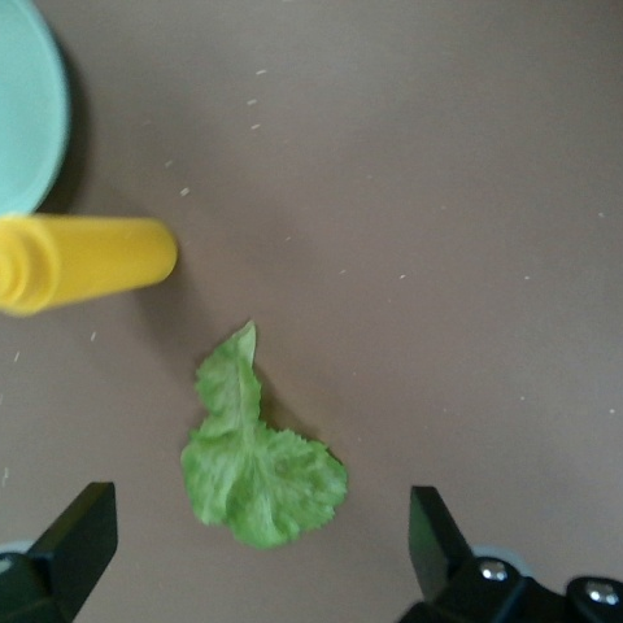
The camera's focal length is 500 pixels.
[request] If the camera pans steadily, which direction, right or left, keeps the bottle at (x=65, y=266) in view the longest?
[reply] left
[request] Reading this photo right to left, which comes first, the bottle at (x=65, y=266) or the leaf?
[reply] the leaf
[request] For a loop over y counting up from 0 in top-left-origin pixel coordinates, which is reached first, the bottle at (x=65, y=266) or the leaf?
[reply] the bottle
